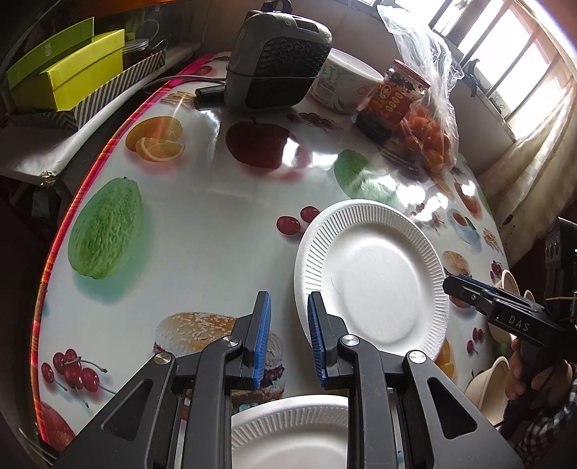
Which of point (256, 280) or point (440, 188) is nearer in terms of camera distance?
point (256, 280)

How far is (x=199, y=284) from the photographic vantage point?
144mm

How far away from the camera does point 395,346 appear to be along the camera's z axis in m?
0.159

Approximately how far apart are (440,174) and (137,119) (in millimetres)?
511

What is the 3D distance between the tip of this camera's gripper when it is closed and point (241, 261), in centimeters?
5.0

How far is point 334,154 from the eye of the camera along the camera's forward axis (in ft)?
0.822

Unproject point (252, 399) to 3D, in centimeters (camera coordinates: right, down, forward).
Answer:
(-2.3, 10.6, 12.1)

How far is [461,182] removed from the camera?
1.267ft

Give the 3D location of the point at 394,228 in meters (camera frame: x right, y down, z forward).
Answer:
(0.110, -0.014, 0.209)

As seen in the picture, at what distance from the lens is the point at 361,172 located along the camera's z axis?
25.1cm

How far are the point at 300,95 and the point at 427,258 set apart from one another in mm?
250

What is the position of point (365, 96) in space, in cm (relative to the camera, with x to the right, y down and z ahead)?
(12.2, -22.8, 27.7)

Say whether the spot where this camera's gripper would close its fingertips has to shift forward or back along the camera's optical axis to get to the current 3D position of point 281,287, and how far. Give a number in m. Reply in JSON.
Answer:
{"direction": "forward", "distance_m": 0.032}

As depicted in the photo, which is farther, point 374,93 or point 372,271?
point 374,93

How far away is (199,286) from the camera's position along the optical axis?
0.472 ft

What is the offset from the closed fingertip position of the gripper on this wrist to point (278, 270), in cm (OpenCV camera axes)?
(-0.6, -1.4, 3.7)

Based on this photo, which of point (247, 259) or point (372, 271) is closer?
point (247, 259)

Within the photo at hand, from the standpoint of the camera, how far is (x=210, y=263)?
15.3 centimetres

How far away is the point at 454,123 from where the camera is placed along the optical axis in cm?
29.3

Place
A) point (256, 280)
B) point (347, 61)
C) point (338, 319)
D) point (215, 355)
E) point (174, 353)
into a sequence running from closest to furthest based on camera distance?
point (215, 355), point (338, 319), point (174, 353), point (256, 280), point (347, 61)

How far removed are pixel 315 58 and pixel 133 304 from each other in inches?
11.65

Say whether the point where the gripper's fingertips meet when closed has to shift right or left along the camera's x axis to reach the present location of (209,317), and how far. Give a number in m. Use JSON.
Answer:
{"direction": "left", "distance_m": 0.052}

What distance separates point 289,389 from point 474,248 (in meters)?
0.375

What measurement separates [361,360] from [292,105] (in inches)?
11.63

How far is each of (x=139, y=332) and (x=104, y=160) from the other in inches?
6.73

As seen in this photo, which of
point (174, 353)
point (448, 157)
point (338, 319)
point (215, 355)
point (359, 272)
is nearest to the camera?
point (215, 355)

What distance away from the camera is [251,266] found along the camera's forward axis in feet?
0.530
